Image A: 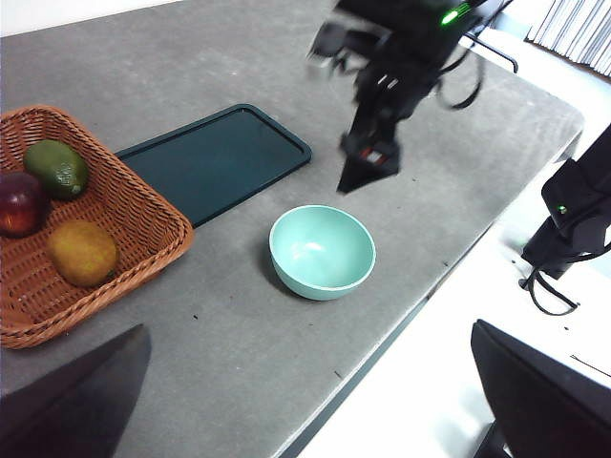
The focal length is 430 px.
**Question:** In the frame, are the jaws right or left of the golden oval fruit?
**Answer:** Right.

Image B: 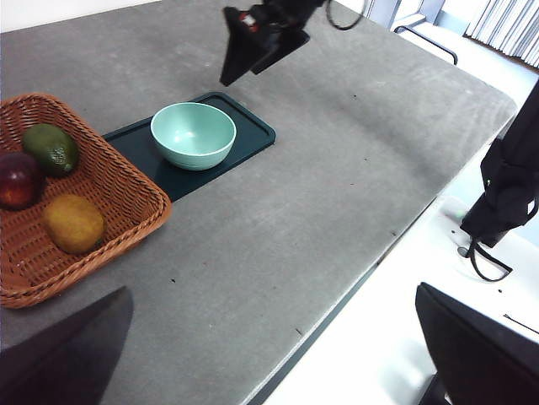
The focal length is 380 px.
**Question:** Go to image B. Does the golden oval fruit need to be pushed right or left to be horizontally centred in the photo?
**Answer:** Right.

